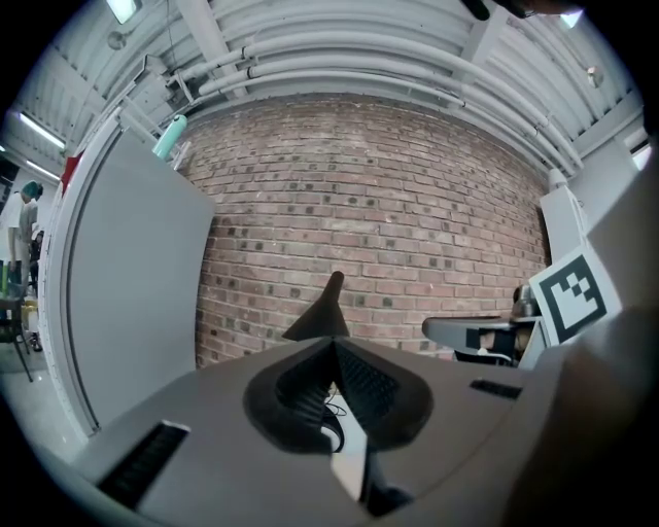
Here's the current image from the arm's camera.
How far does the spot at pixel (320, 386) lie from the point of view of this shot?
Its depth is about 8.6 cm.
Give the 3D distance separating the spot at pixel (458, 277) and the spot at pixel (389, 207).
About 44.1 cm.
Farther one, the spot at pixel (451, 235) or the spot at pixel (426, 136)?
The farther one is the spot at pixel (426, 136).
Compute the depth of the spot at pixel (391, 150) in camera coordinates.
68.1 cm, roughly.
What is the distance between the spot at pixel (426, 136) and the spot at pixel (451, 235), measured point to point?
Just about 65.6 cm.
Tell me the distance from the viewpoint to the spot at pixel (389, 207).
I'd estimate 63.1 cm.
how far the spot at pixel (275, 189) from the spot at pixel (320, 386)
About 76.0 cm.
